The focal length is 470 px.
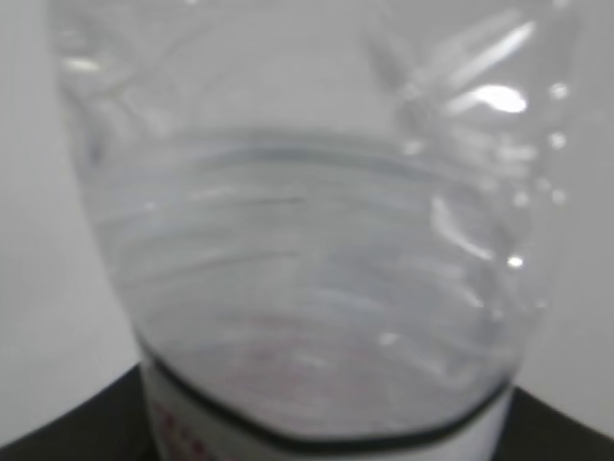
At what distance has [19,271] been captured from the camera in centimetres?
27.3

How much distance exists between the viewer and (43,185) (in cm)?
31.7

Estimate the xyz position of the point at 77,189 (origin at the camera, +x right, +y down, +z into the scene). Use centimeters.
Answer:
(-16.4, -1.6, 33.6)

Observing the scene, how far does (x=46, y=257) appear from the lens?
0.29 m

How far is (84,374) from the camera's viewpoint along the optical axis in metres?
0.28

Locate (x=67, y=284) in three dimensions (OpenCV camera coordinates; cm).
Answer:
(-15.1, 4.5, 29.6)

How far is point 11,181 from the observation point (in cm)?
29.6

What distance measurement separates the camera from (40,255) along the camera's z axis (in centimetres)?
29.0

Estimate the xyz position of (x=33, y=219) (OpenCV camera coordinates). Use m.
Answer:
(-0.173, 0.004, 0.297)

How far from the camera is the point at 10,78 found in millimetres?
332

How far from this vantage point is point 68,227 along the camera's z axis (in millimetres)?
320

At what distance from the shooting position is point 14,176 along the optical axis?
30.0 centimetres
